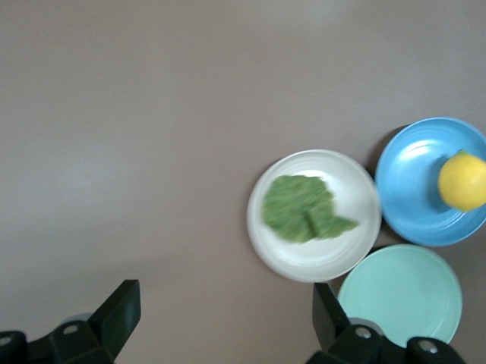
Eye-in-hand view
To avoid the blue plate located at (411,162), the gripper should sidestep left.
To be horizontally centred in the photo, the lemon would need to move left.
